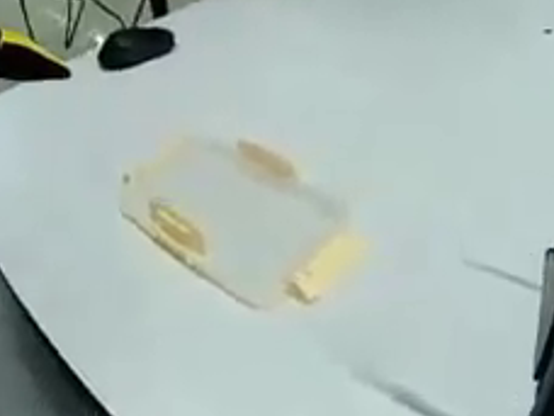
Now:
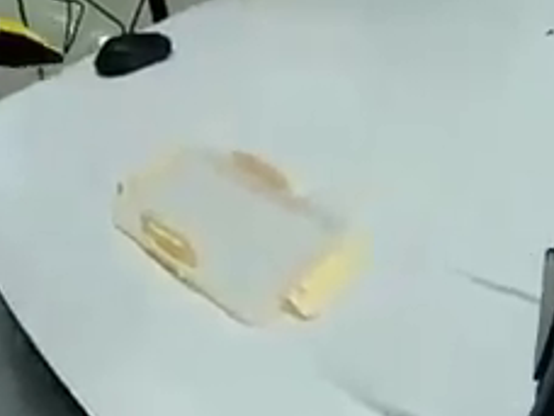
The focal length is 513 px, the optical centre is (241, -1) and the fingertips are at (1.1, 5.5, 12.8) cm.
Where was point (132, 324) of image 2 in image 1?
[139, 310]
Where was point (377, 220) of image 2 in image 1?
[377, 212]
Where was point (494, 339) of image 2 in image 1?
[493, 322]
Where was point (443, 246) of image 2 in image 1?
[443, 234]
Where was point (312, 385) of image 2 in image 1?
[317, 366]
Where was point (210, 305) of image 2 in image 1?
[216, 290]
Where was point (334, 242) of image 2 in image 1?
[338, 228]
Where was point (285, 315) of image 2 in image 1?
[290, 298]
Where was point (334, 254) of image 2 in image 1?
[338, 239]
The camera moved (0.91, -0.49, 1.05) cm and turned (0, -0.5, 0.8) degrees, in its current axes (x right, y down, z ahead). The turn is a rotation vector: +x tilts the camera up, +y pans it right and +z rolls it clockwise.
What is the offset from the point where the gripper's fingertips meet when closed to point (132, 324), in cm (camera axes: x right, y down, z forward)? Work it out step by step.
In image 1: (139, 310)
Lens distortion: too large to triangulate
Depth by eye ≈ 27.6 cm
Right of the camera ≈ -7.0 cm
Down from the camera ≈ 20.9 cm
From the fingertips = (right, down, depth) - fingertips = (-7.0, 20.9, 27.6) - (1.1, 5.5, 12.8) = (-8.1, 15.4, 14.8) cm
Is that point where the fingertips would close? no
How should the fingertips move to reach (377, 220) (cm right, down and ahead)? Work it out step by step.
In image 1: (377, 212)
Lens distortion: too large to triangulate
Depth by eye ≈ 33.5 cm
Right of the camera ≈ 9.8 cm
Down from the camera ≈ 15.8 cm
From the fingertips = (right, down, depth) - fingertips = (9.8, 15.8, 33.5) - (1.1, 5.5, 12.8) = (8.7, 10.3, 20.7) cm
Is that point where the fingertips would close? no
